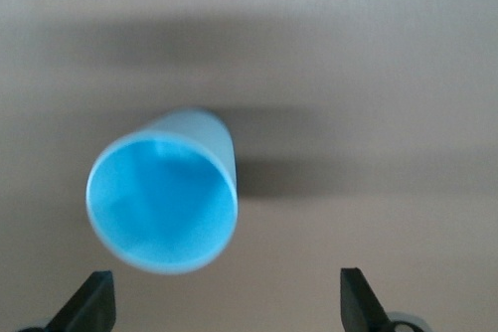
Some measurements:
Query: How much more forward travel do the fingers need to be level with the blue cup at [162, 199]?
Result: 3.8 inches
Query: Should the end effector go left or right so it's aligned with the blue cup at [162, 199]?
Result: left
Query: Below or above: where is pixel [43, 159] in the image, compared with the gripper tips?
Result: above
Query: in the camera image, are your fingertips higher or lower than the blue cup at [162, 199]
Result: lower
